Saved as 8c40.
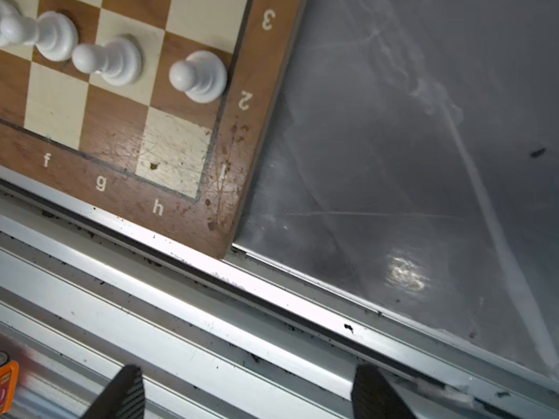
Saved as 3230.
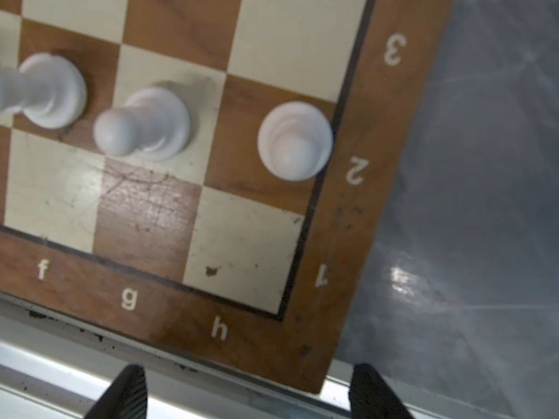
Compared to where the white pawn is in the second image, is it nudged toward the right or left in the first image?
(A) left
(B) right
(A)
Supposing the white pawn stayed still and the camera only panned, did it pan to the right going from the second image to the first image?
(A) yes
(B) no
(A)
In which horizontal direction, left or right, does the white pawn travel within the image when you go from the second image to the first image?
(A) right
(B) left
(B)
